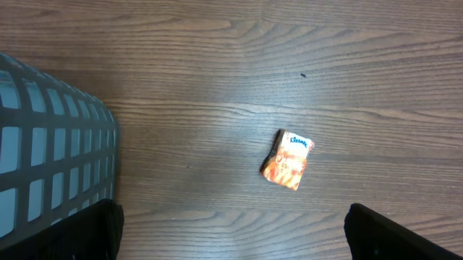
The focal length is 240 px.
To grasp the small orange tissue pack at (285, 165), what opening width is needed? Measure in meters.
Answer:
It measures about 0.049 m.
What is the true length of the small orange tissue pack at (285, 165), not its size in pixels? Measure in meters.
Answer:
Around 0.072 m long.
